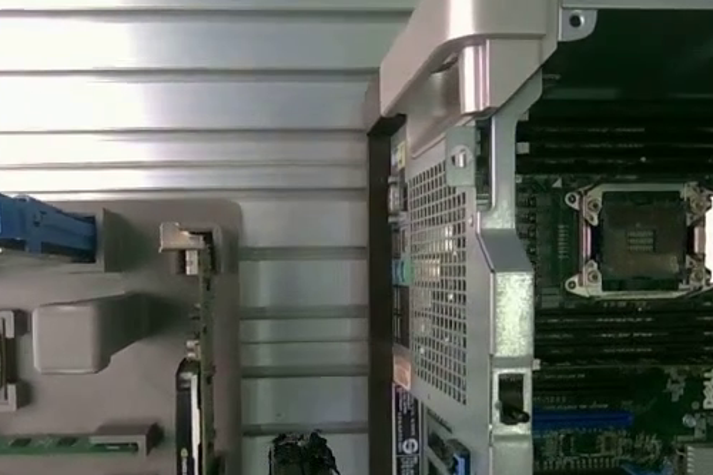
The width across the processor chip at <640, 231> works out to 6.0 cm.
Measured from the camera, the processor chip at <640, 231> is 36.5 cm away.
